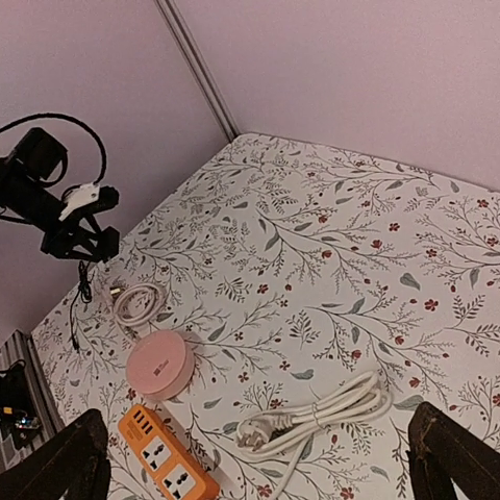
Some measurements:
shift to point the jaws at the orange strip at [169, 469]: left 0.10 metres, down 0.28 metres
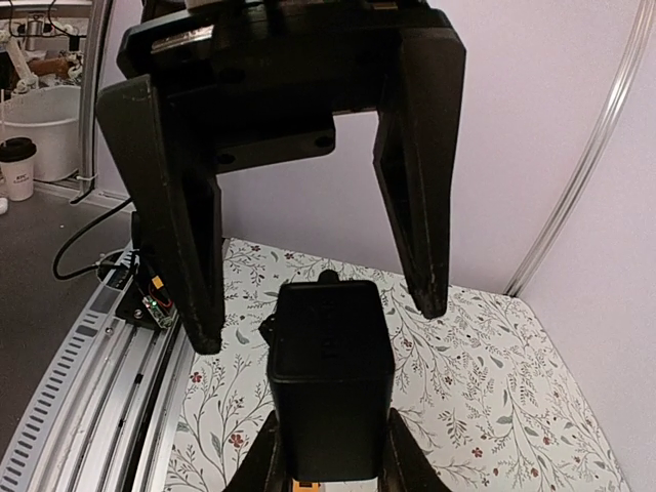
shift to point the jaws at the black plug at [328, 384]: left 0.00 metres, up 0.04 metres
